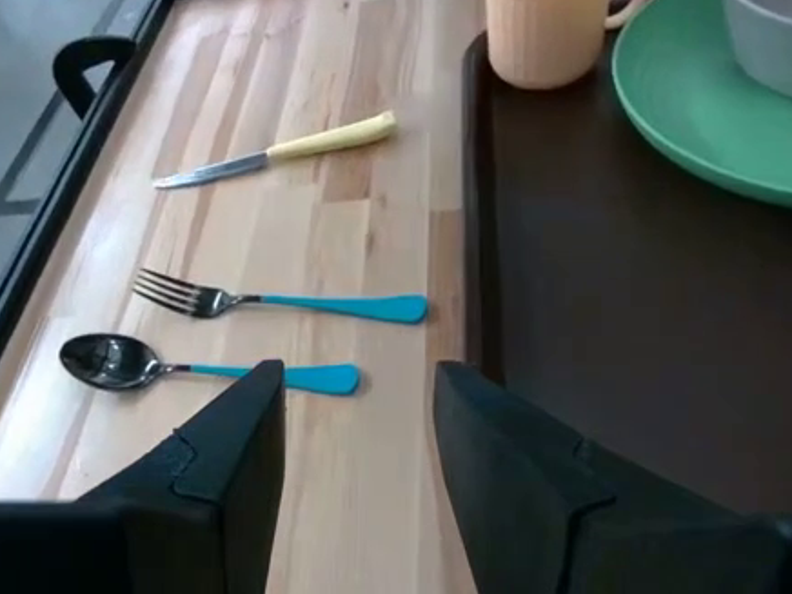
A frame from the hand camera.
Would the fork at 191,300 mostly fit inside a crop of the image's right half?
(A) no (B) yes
(A)

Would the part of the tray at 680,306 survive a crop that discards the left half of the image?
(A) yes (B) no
(A)

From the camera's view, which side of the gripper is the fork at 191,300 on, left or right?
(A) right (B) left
(B)

